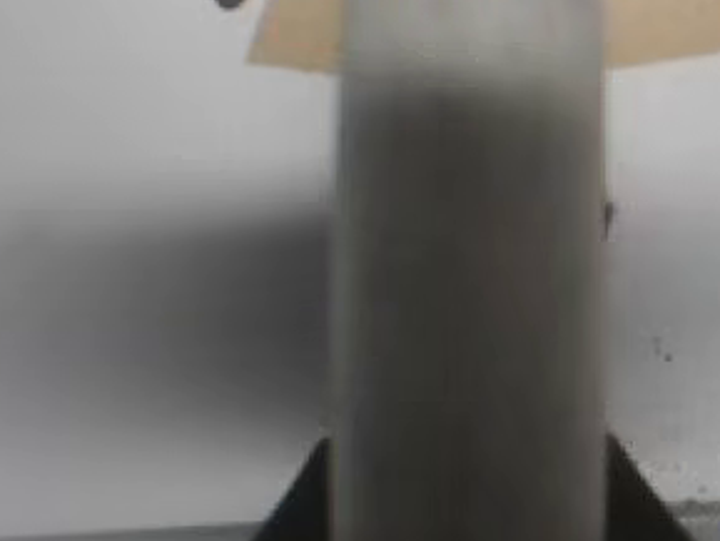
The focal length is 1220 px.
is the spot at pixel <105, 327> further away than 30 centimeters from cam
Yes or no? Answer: no
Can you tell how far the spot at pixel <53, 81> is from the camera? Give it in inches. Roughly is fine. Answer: I'd say 6 inches.
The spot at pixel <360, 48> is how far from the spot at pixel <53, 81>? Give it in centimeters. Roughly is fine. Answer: approx 7 centimeters
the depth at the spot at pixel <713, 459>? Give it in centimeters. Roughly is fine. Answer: About 15 centimeters from the camera.
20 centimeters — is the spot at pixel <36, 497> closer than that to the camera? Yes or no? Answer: yes
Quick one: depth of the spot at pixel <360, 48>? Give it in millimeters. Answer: The depth is 83 millimeters.
